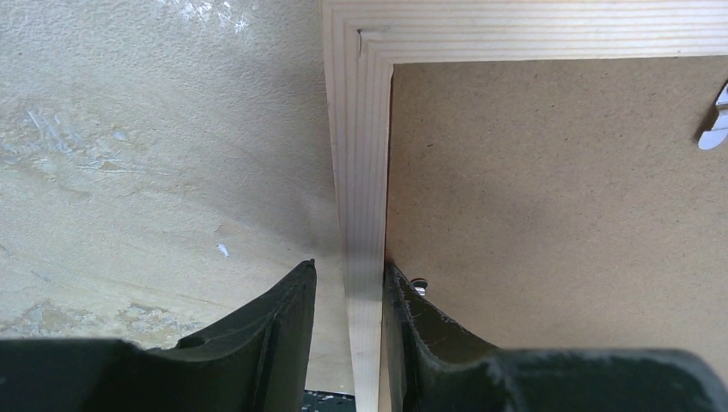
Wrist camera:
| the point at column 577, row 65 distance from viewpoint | 0.09 metres |
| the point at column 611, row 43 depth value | 0.09 metres |
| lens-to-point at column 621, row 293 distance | 0.17 metres |
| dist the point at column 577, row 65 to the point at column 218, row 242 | 0.13 metres |
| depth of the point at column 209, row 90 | 0.10 metres |
